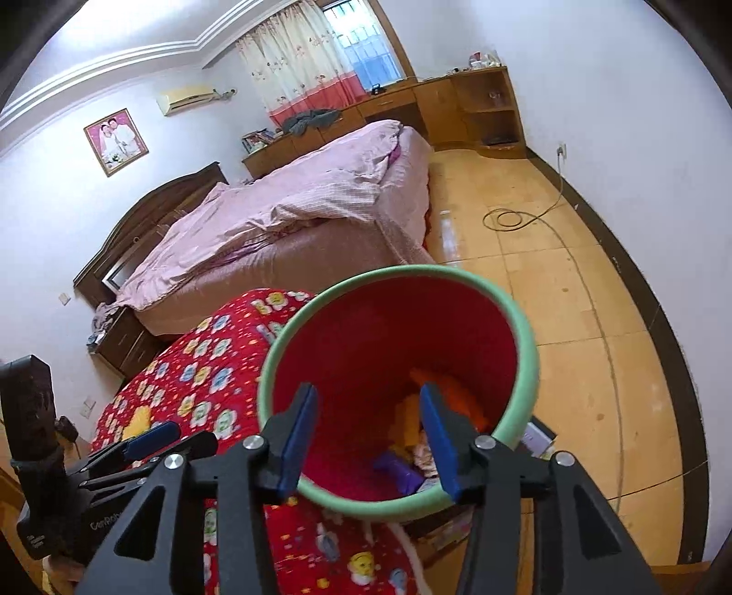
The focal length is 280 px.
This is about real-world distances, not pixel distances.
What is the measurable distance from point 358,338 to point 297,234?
2.136 feet

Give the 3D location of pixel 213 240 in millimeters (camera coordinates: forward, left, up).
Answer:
(1140, 718, 364)

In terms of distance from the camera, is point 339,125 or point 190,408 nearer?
point 190,408

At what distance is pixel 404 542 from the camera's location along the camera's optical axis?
0.24m

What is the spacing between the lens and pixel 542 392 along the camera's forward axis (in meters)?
0.65

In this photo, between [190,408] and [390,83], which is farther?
[390,83]

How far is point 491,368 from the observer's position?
11.63 inches

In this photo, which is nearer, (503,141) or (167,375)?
(167,375)

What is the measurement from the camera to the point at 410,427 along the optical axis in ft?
1.23

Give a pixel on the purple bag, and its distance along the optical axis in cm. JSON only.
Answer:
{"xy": [398, 471], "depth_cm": 34.9}

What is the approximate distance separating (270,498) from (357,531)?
0.21 meters

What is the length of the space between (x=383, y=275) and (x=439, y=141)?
285.4 centimetres

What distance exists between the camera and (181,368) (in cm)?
38.4

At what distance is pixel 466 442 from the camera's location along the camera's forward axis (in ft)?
0.26

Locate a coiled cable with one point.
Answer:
[508, 219]

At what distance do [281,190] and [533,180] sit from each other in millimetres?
1581

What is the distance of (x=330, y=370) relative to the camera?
1.070 feet

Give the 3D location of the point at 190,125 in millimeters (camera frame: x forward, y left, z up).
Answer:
(2210, 2058, 2248)

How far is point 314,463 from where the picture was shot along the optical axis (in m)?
0.24

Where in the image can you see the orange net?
(462, 403)
